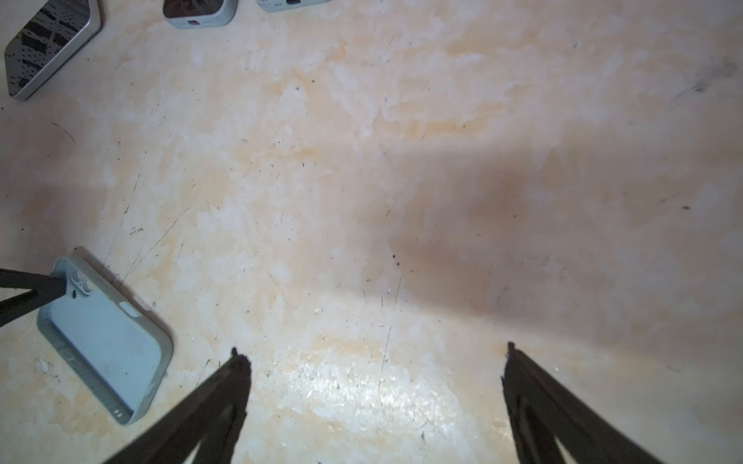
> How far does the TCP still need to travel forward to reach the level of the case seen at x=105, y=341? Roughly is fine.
The case seen at x=105, y=341: 10 centimetres.
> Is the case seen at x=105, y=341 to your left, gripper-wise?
Yes
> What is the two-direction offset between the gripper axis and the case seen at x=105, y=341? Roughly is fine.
Shift 24 centimetres left and 10 centimetres down.
